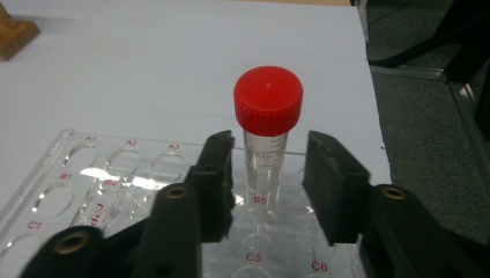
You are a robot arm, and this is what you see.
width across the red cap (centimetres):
2
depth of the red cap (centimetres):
7
